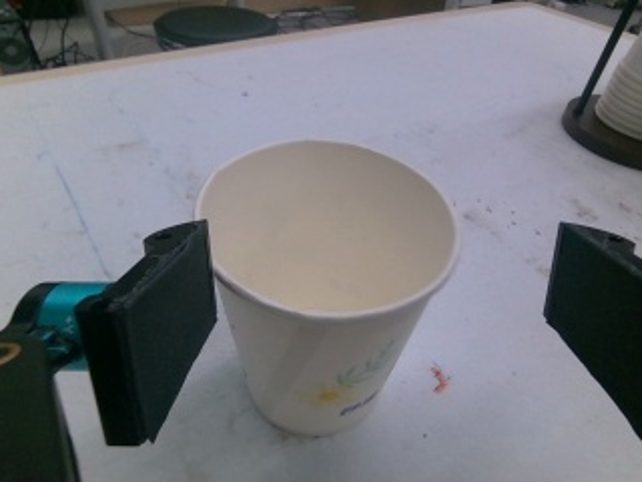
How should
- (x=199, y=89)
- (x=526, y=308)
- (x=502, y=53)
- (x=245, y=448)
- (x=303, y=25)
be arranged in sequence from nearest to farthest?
1. (x=245, y=448)
2. (x=526, y=308)
3. (x=199, y=89)
4. (x=502, y=53)
5. (x=303, y=25)

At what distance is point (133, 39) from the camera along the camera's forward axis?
2.10m

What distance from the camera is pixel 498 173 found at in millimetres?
290

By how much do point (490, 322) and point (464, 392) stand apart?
1.60 inches

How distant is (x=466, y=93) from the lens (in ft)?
1.25

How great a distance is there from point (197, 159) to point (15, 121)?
13.4 centimetres

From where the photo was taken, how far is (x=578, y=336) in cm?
8.9

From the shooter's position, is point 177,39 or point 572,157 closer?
point 572,157

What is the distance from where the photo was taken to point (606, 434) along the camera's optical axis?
0.16 m

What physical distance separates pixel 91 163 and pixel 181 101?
9.6 centimetres

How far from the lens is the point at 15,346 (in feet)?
0.21

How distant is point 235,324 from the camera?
4.49 inches

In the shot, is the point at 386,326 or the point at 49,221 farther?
the point at 49,221

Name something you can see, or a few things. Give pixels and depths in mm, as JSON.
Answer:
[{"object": "single paper cup", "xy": [334, 292], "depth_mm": 166}]

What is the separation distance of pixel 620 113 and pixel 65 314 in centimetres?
37.4

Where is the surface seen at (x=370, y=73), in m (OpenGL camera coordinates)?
(0.046, 0.156, -0.402)

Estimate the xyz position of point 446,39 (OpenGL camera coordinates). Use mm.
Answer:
(144, 231, -490)

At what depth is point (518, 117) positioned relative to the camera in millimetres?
354
